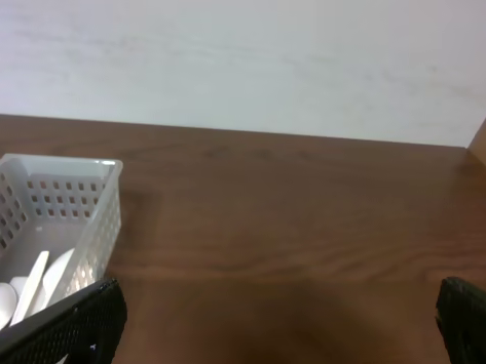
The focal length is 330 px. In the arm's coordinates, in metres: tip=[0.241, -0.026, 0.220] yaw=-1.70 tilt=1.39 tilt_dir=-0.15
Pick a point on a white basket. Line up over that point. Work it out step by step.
White basket: at (41, 205)
Going straight down, the gripper lands: below the image
Offset right in the image ≈ -0.252 m
Offset up in the image ≈ 0.238 m
Image right, in the arm's axes = (cos(yaw), sin(yaw)) = (cos(-1.70), sin(-1.70)) = (-0.129, -0.992)
Image up, in the arm's axes = (-sin(yaw), cos(yaw)) = (0.992, -0.129)
Move = offset right · image right + offset up · image up = -0.252 · (-0.129, -0.992) + 0.238 · (0.992, -0.129) = (0.269, 0.219) m
Target = tip + move = (0.241, -0.026) + (0.269, 0.219) = (0.510, 0.193) m
Distance to move = √(0.269² + 0.219²) = 0.347 m
Lined up before the move (within 0.02 m)? 0.347 ≥ 0.02, so no
